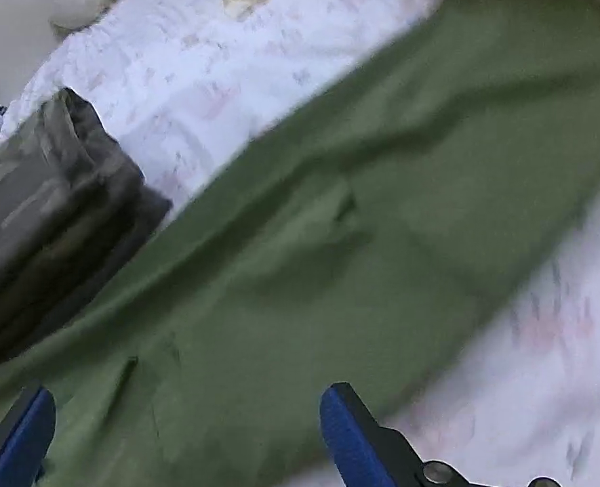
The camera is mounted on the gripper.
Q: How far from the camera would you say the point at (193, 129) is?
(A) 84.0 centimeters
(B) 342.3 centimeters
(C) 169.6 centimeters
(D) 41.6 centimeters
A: (D)
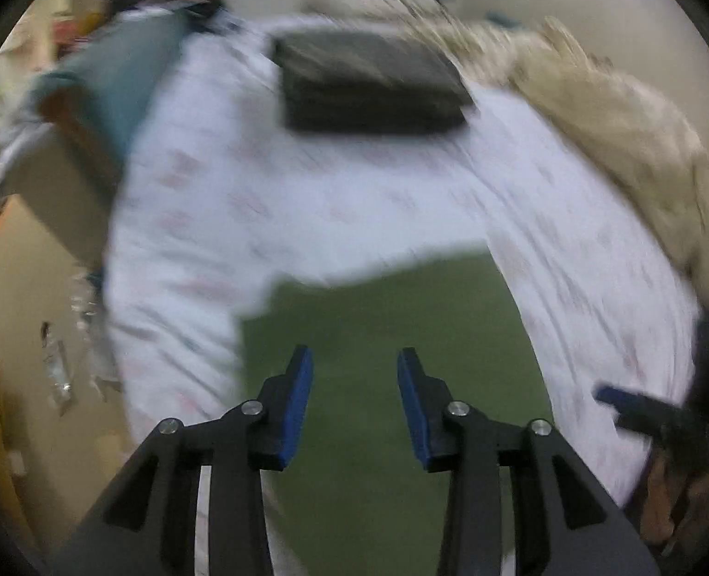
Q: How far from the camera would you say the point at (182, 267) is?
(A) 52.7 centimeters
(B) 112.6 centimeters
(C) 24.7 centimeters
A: (C)
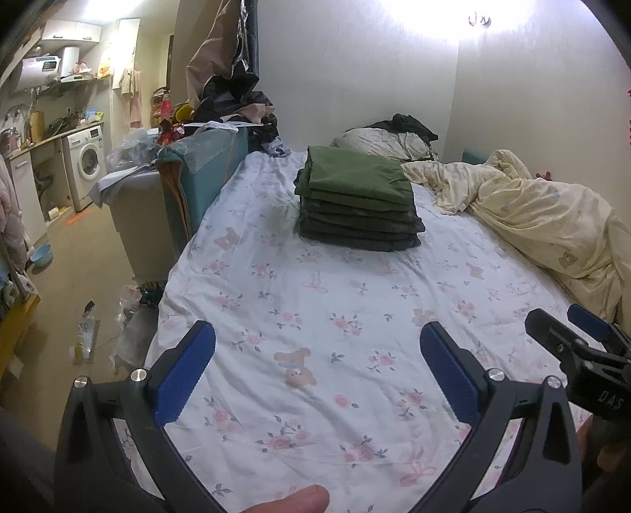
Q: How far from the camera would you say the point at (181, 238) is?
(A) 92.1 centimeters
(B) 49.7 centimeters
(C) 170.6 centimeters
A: (B)
